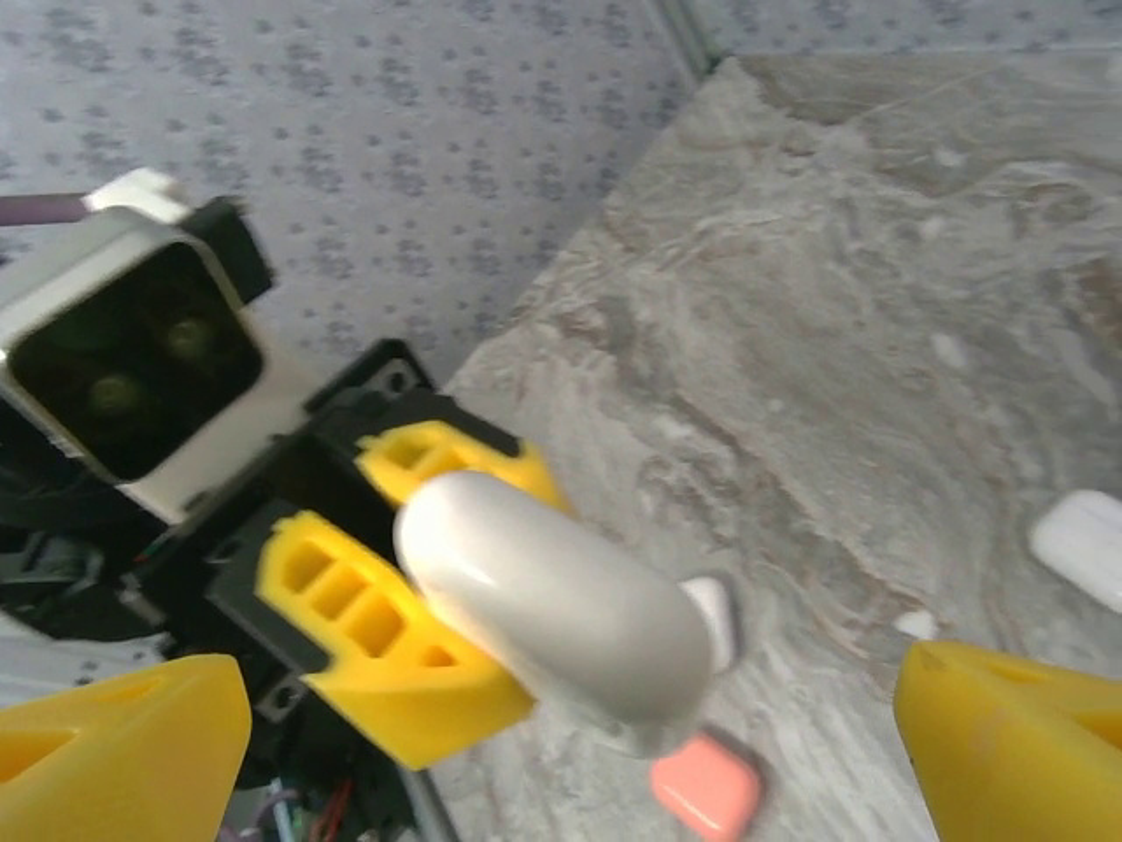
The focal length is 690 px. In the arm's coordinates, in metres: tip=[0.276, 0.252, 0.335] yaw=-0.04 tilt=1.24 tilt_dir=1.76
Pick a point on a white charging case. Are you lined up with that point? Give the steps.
White charging case: pixel (602, 635)
Spot straight below the gripper: (615, 706)
Error right in the image ~ 0.002 m
Error up in the image ~ 0.008 m
Image right, in the arm's axes = (cos(yaw), sin(yaw)) = (cos(-0.04), sin(-0.04)) = (0.999, -0.040)
Image up, in the arm's axes = (-sin(yaw), cos(yaw)) = (0.040, 0.999)
Move = error right * image right + error up * image up = 0.002 * (0.999, -0.040) + 0.008 * (0.040, 0.999) = (0.002, 0.008) m
Goal = tip + move = (0.276, 0.252) + (0.002, 0.008) = (0.278, 0.260) m
Distance to move = sqrt(0.002**2 + 0.008**2) = 0.008 m
Lined up (within 0.02 m)? 0.008 < 0.02, so yes
